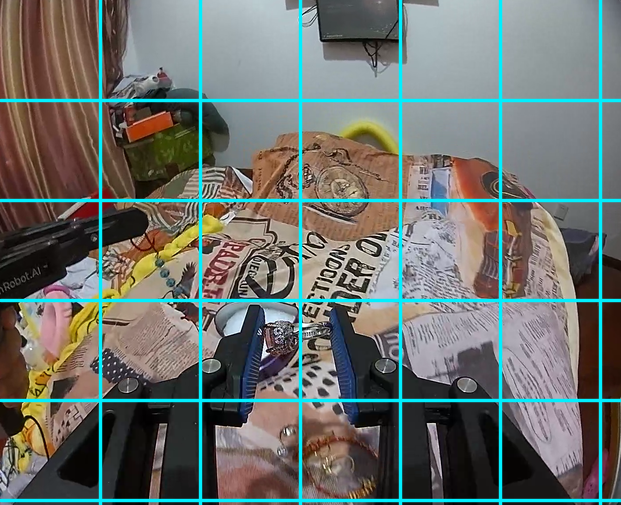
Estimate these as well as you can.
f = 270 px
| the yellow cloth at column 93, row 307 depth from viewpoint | 52 centimetres. |
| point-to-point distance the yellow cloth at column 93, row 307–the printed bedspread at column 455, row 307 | 75 centimetres. |
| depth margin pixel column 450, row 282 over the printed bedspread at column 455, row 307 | 6 centimetres. |
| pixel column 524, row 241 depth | 44 centimetres. |
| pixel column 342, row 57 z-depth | 110 centimetres. |
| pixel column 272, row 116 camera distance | 146 centimetres. |
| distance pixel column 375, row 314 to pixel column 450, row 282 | 13 centimetres. |
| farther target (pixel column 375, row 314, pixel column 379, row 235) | Pixel column 379, row 235. |
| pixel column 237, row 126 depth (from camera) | 157 centimetres. |
